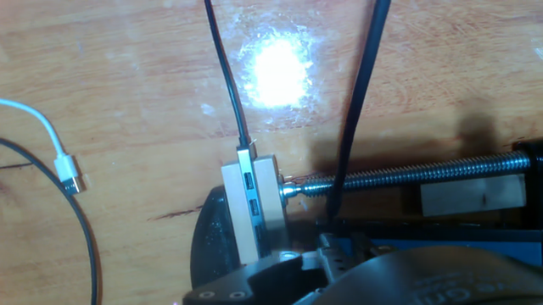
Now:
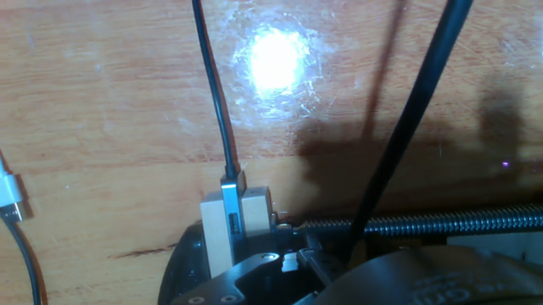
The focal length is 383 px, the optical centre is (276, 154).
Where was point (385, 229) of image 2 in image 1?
[369, 180]
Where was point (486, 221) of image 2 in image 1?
[450, 170]
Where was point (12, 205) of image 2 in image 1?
[70, 179]
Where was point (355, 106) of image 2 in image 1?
[340, 85]
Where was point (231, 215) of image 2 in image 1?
[246, 174]
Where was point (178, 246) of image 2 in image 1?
[204, 205]
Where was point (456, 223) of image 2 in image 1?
[426, 173]
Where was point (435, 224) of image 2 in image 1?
[409, 175]
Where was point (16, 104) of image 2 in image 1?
[69, 99]
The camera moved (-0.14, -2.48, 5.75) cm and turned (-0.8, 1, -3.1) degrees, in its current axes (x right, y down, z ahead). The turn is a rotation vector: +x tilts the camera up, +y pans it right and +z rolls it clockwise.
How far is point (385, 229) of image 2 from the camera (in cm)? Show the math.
Match in image 1: (369, 180)
Lens distortion: small
Without the rotation = (369, 180) rotated by (0.8, -1, 3.1) degrees = (360, 179)
Parallax in y = 179 − 229 = -50 px
Pixels from centre = 179 − 154 = 25 px
Depth = (focal length × move down − pixels from centre × move ahead) / parallax = (383 × (-2.48) − 25 × 5.75) / (-50) = (-949.84 − 143.75) / (-50) = -1093.59 / (-50) = 21.9 cm
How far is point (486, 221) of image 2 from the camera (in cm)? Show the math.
Match in image 1: (450, 170)
Lens distortion: small
Without the rotation = (450, 170) rotated by (0.8, -1, 3.1) degrees = (441, 174)
Parallax in y = 174 − 221 = -47 px
Pixels from centre = 174 − 154 = 20 px
Depth = (focal length × move down − pixels from centre × move ahead) / parallax = (383 × (-2.48) − 20 × 5.75) / (-47) = (-949.84 − 115) / (-47) = -1064.84 / (-47) = 22.7 cm
